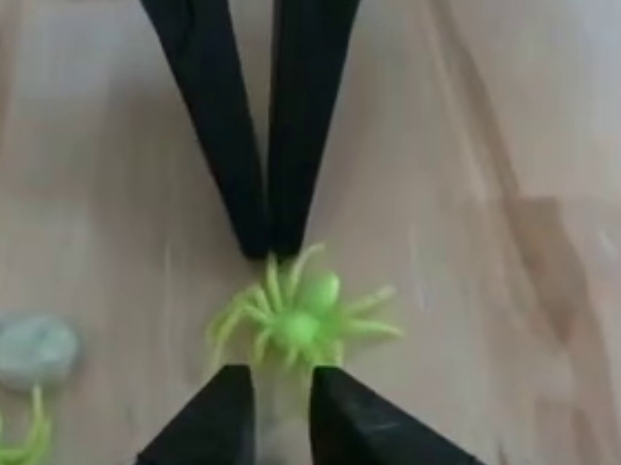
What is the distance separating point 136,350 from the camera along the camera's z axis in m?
0.119

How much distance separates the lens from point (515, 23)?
17.7cm

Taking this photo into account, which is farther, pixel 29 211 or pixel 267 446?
pixel 29 211

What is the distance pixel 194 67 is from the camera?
116 mm

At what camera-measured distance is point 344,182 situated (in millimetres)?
145

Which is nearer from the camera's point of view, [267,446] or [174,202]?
[267,446]

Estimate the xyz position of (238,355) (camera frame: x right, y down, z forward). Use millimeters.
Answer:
(-12, 21, 120)

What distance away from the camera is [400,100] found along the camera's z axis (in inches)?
6.27

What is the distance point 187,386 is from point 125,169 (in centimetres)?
4.9

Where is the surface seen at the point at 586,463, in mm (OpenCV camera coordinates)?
(43, 36, 114)

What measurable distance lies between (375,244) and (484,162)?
31mm

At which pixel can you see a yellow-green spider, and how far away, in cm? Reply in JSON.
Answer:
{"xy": [300, 315], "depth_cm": 12.4}

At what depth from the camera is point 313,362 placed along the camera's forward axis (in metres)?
0.120

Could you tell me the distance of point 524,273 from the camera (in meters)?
0.135

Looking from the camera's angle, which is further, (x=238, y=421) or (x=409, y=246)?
(x=409, y=246)

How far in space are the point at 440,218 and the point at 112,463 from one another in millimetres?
75

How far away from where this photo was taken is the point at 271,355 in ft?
0.396

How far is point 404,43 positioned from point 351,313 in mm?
73
